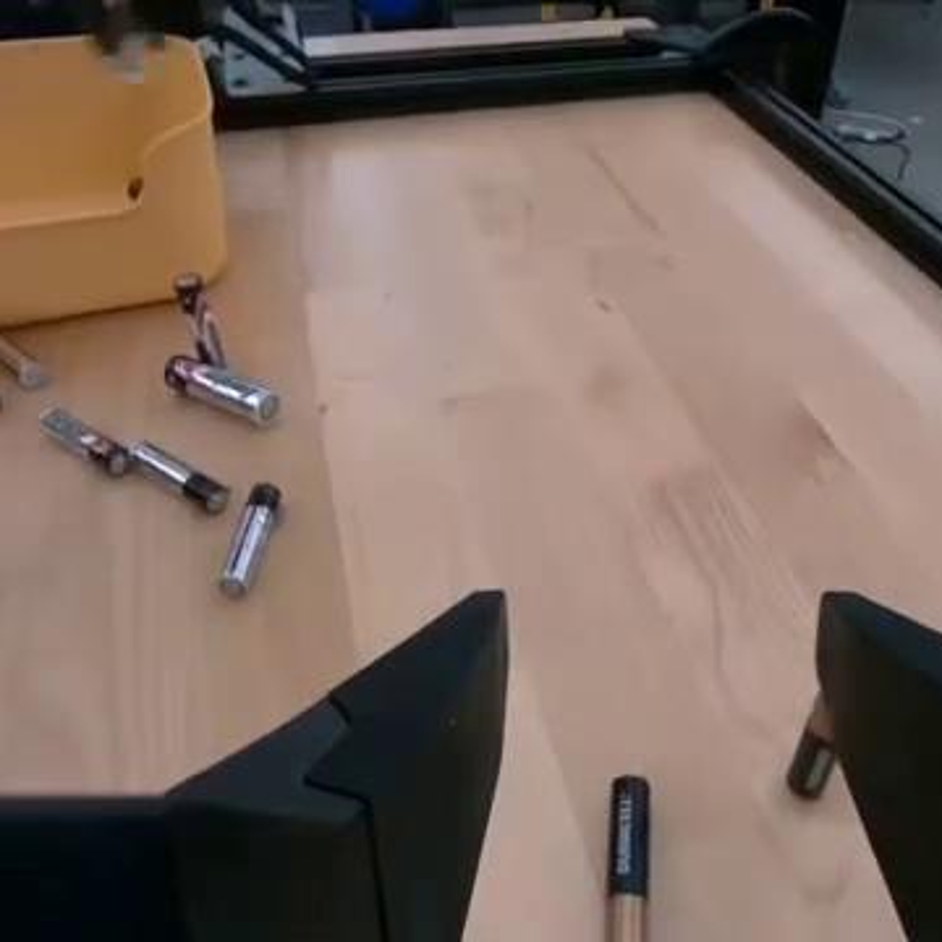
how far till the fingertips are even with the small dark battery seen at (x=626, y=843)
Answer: roughly 0.069 meters
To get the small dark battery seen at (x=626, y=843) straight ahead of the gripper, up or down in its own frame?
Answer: down
